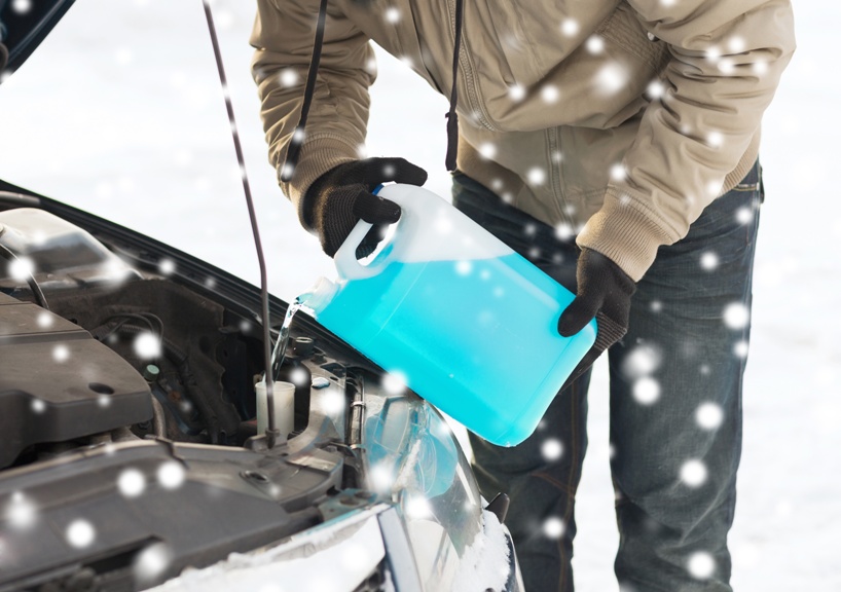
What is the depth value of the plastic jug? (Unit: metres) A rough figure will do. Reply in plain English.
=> The distance between the lens and the plastic jug is 1.6 meters.
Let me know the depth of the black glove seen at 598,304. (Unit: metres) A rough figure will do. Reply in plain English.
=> The black glove seen at 598,304 is at a depth of 1.6 meters.
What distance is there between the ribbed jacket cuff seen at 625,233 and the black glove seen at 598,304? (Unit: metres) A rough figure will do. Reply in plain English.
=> distance from the ribbed jacket cuff seen at 625,233 to the black glove seen at 598,304 is roughly 0.1 meters
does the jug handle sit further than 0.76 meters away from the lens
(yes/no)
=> yes
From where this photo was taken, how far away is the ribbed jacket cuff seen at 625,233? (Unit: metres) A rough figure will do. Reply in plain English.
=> The scene depth at the ribbed jacket cuff seen at 625,233 is 1.6 meters.
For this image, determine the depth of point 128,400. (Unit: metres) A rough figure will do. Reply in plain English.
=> In this image, the depth of point 128,400 is roughly 1.4 meters.
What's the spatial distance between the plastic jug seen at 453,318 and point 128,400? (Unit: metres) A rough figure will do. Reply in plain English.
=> The direct distance between the plastic jug seen at 453,318 and point 128,400 works out to 0.4 meters.
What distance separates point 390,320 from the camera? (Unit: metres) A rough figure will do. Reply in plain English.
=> From the lens, point 390,320 is about 1.5 meters away.
